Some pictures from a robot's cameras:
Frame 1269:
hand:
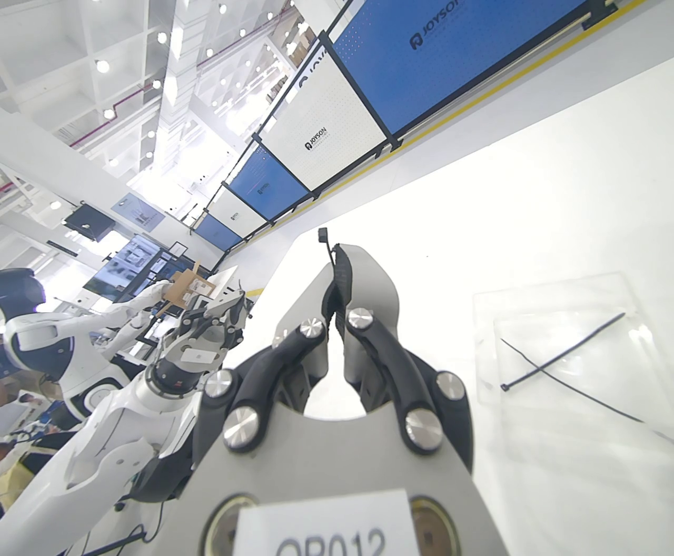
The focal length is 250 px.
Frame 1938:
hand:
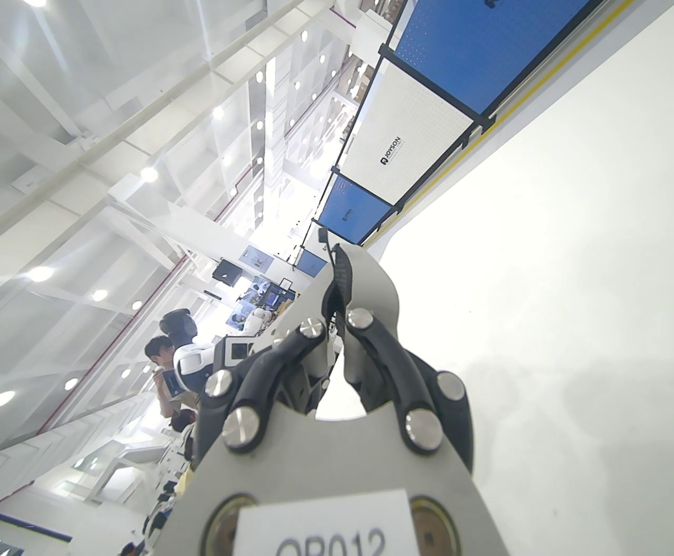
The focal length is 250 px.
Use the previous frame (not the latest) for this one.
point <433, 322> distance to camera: 0.28 meters
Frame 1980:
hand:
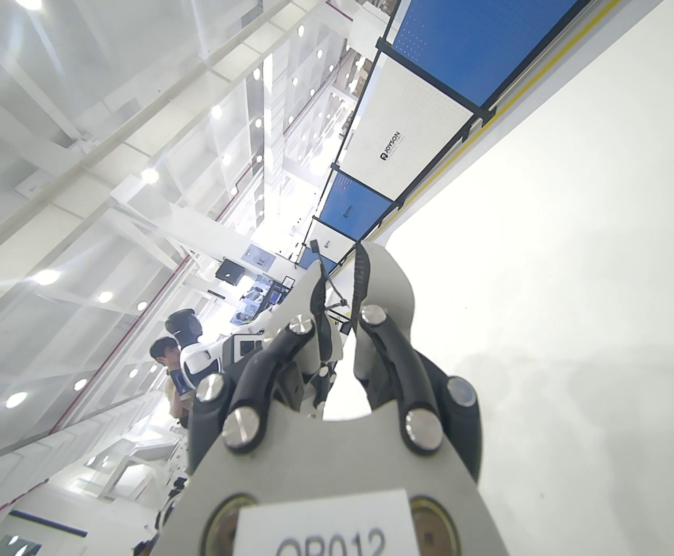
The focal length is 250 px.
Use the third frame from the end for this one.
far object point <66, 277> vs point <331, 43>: point <66, 277>
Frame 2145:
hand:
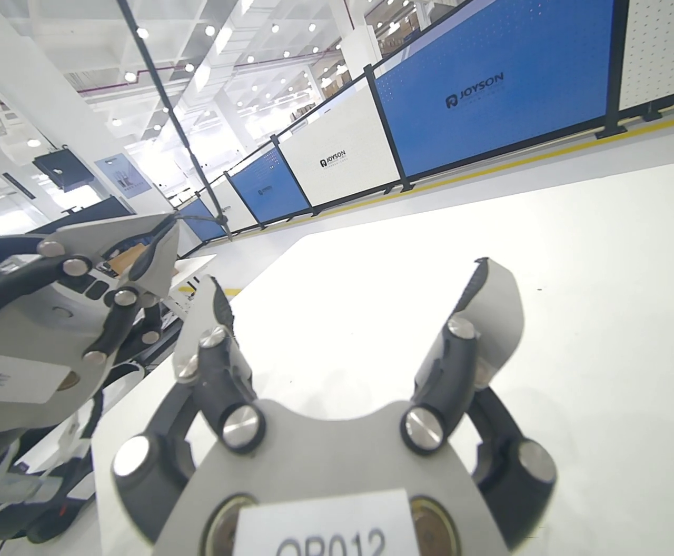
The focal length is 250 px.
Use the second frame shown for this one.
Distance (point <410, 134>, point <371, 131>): 0.39 meters
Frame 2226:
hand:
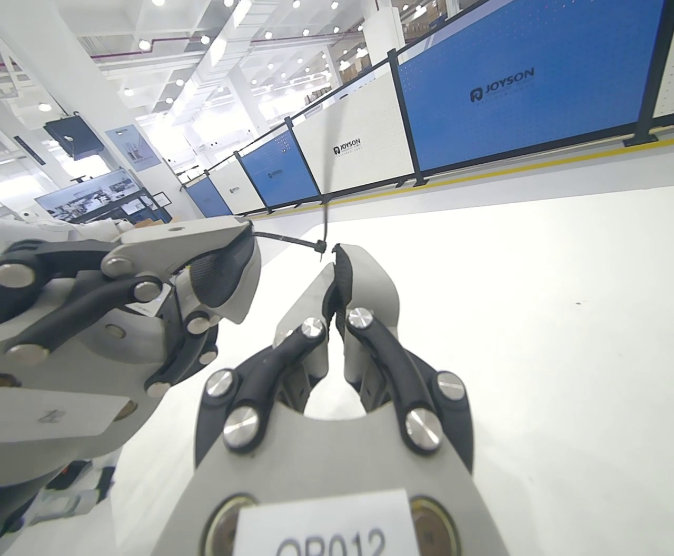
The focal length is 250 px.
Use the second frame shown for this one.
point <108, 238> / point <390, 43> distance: 6.25 meters
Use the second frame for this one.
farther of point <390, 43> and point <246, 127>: point <246, 127>
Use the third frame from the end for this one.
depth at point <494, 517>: 0.15 meters
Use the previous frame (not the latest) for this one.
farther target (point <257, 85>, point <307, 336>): point <257, 85>
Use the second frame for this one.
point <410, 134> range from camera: 2.30 meters
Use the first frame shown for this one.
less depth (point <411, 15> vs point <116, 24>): point <411, 15>
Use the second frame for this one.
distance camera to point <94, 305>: 5.12 meters
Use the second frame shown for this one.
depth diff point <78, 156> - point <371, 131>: 1.66 meters
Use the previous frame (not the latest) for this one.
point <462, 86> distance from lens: 1.73 meters
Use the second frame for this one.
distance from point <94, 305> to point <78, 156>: 3.10 meters
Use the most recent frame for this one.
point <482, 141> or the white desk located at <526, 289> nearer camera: the white desk located at <526, 289>
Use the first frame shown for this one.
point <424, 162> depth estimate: 1.76 meters
